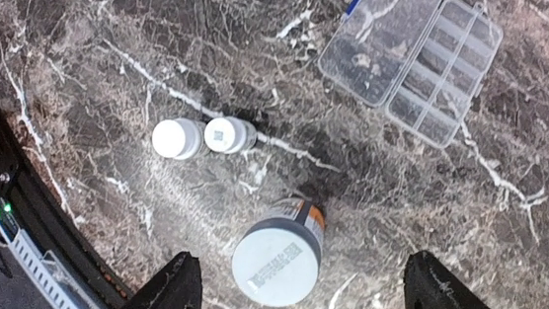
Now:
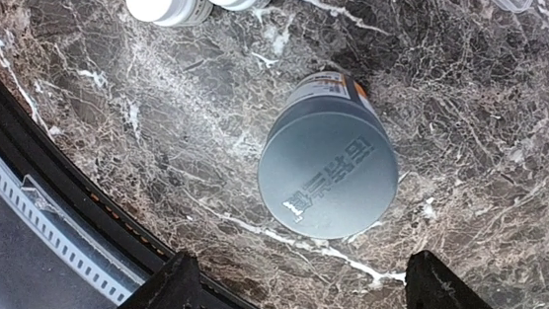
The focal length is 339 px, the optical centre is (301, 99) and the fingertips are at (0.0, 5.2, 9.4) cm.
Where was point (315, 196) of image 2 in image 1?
[266, 278]
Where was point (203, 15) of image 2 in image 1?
[205, 151]
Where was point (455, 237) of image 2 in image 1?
out of view
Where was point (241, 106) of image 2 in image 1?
[230, 219]
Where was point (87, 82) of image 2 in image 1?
[112, 187]
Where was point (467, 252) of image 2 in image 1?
out of view
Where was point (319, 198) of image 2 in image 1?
[268, 279]
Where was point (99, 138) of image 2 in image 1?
[117, 231]
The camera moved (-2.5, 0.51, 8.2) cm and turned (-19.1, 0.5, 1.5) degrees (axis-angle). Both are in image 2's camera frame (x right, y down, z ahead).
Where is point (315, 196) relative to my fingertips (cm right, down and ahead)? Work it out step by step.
Match in image 1: (266, 278)
Lens distortion: too large to triangulate
Depth ≈ 11.8 cm
Right of the camera = (x - centre x) × depth / focal length = (315 - 301) × 11.8 / 339 = 0.5 cm
Down from the camera = (y - centre y) × depth / focal length = (196 - 99) × 11.8 / 339 = 3.4 cm
From the fingertips = (right, down, depth) - fingertips = (0.5, 3.4, 11.8) - (0.0, 5.2, 9.4) = (0.5, -1.8, 2.4) cm
Between the fingers? no
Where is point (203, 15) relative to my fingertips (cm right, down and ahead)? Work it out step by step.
Match in image 1: (205, 151)
Lens distortion: too large to triangulate
Depth ≈ 20.2 cm
Right of the camera ≈ -6.1 cm
Down from the camera ≈ -5.3 cm
From the fingertips = (right, down, depth) - fingertips = (-6.1, -5.3, 20.2) - (0.0, 5.2, 9.4) = (-6.1, -10.5, 10.8) cm
Between the fingers? no
